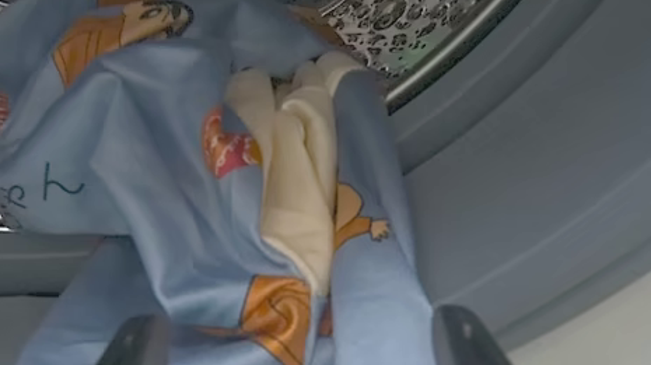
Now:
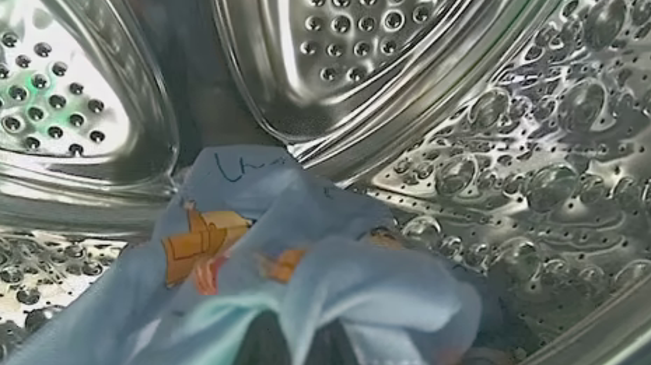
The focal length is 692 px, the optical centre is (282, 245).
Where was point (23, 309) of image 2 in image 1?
out of view
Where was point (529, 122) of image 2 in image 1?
out of view
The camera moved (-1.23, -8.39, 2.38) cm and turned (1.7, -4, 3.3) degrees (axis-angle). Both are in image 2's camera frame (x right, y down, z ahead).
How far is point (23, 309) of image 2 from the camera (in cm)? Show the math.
In image 1: out of view, so can't triangulate
Depth ≈ 35.9 cm
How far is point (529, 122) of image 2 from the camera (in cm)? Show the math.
In image 1: out of view, so can't triangulate
Depth ≈ 32.8 cm
